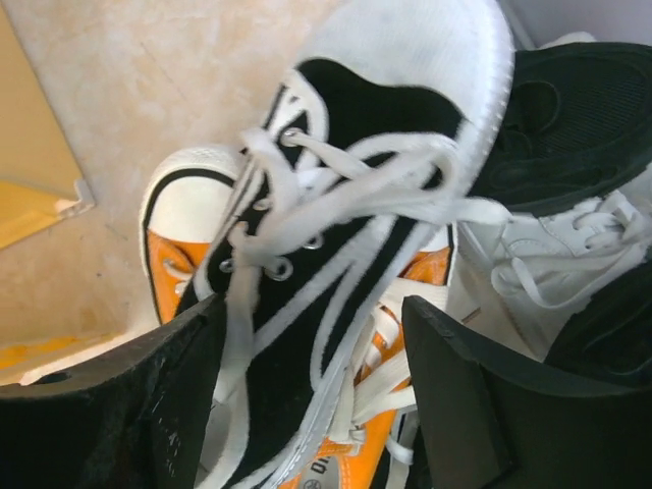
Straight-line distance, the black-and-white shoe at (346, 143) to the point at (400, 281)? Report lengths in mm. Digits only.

77

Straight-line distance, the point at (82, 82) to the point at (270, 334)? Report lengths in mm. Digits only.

330

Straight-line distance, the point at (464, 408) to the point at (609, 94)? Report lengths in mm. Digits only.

199

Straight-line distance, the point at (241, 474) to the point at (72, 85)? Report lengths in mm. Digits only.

352

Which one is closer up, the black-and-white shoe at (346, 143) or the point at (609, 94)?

black-and-white shoe at (346, 143)

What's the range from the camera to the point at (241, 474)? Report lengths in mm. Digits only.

150

